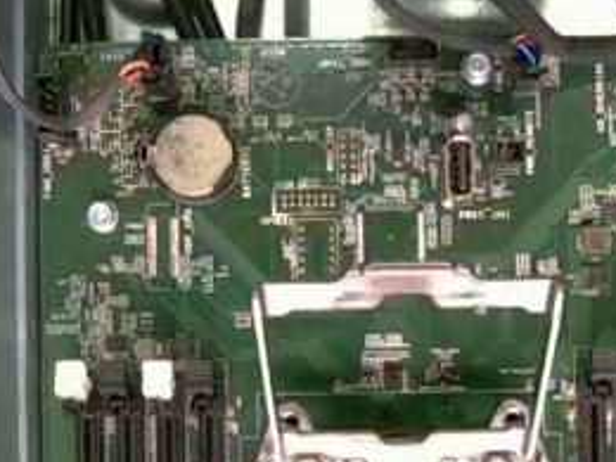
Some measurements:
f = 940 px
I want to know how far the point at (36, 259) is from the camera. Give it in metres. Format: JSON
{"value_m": 0.242}
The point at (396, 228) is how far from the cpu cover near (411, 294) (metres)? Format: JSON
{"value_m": 0.017}
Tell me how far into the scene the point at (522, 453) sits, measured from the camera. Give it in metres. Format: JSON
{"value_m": 0.222}
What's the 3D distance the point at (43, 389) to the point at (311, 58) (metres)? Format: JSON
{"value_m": 0.107}
